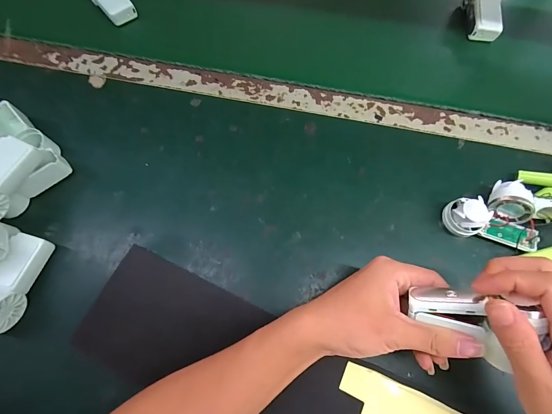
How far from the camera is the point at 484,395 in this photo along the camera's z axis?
281mm

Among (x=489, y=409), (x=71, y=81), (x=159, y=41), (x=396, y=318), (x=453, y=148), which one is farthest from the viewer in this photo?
(x=159, y=41)

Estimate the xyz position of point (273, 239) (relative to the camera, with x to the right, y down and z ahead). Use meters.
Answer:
(-0.003, 0.036, 0.339)

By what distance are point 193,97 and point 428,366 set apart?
0.391 metres

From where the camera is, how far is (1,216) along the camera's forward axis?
12.27 inches

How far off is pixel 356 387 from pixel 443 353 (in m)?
0.092

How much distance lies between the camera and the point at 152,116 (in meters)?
0.397

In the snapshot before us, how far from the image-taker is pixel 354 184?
0.358 metres

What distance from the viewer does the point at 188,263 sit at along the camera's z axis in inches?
12.90

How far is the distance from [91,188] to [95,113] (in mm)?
111

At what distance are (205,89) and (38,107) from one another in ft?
0.763

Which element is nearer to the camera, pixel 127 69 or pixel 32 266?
pixel 32 266

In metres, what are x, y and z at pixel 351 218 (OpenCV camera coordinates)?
(0.086, 0.012, 0.345)

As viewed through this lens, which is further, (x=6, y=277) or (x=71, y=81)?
(x=71, y=81)

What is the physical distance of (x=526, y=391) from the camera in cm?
20.0

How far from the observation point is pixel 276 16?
545 millimetres

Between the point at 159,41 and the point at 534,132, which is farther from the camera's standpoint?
the point at 159,41

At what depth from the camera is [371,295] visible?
9.71 inches

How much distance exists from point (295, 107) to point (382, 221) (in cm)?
18.4

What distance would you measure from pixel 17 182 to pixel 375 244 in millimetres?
382

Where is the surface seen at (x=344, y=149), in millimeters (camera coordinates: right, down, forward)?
(86, -71, 374)

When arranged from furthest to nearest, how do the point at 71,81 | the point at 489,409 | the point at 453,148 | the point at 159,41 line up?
the point at 159,41 > the point at 71,81 > the point at 453,148 > the point at 489,409

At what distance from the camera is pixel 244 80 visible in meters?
0.418
